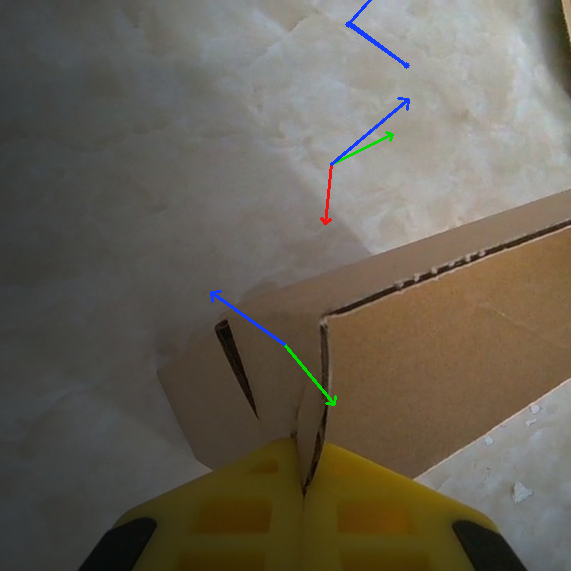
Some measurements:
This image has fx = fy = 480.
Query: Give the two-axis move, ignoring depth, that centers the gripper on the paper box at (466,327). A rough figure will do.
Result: 4 cm to the right, 1 cm up
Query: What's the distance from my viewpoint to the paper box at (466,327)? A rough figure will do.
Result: 13 cm
